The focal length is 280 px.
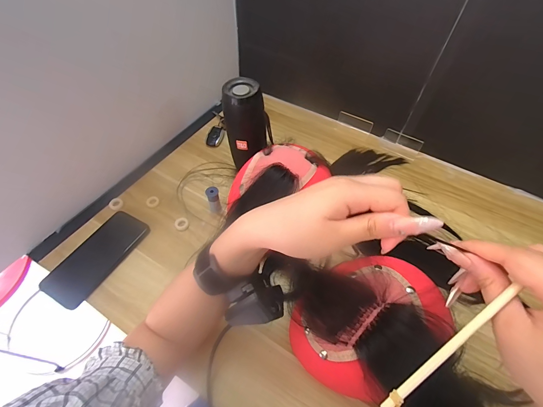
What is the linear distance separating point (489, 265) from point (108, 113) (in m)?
0.508

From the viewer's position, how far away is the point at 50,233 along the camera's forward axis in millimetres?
480

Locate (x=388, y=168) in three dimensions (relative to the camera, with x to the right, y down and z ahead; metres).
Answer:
(0.248, -0.074, 0.588)

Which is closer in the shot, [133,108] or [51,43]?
[51,43]

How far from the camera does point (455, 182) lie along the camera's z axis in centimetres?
57.7

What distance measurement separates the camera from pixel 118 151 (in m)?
0.509

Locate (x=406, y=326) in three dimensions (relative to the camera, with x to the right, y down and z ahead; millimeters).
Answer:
(136, 123, 279)

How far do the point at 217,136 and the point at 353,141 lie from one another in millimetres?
312

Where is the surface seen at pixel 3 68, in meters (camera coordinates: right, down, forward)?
(-0.210, -0.106, 0.218)

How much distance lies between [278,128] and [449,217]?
390 mm

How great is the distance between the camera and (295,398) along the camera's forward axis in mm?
350

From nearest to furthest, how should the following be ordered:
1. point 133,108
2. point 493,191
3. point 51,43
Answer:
point 51,43 < point 133,108 < point 493,191

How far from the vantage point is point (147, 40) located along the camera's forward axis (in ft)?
1.463

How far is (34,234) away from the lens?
45.4cm

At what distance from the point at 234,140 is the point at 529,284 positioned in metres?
0.420

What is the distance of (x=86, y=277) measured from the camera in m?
0.433

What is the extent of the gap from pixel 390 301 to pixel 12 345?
4.949ft

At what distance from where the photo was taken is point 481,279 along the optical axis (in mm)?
198

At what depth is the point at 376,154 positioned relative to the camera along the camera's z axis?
61.1 cm

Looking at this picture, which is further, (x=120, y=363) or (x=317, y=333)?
(x=317, y=333)

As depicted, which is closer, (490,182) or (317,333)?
(317,333)

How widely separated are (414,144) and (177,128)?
1.742 ft

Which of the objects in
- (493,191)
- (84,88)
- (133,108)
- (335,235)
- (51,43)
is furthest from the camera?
(493,191)
